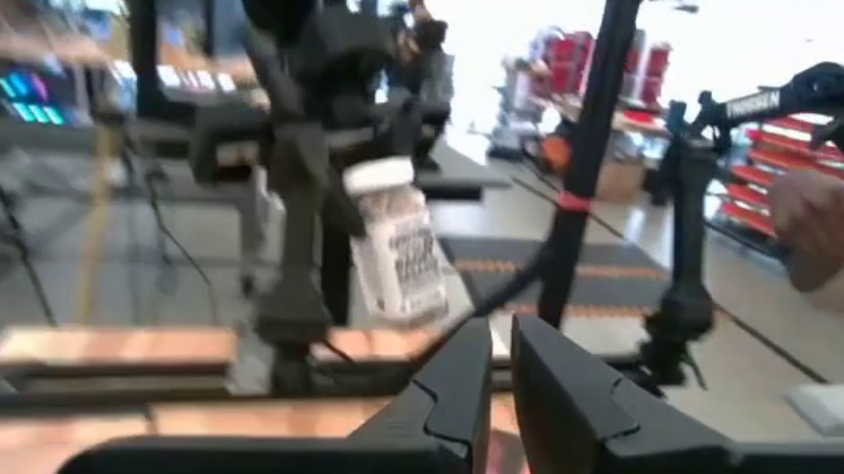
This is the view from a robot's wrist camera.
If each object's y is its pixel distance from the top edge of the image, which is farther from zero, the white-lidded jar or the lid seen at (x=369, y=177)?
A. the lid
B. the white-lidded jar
B
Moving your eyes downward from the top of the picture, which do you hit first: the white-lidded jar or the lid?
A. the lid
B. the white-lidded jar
A
